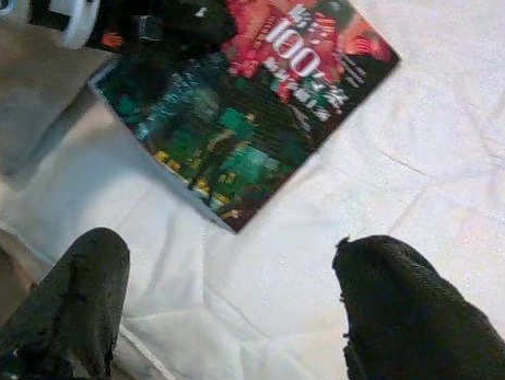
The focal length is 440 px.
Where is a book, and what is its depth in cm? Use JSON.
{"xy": [233, 118], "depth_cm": 31.3}
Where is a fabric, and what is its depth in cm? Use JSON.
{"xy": [438, 165], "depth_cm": 27.9}
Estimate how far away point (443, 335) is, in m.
0.066
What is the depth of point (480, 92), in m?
0.307
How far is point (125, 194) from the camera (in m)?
0.329
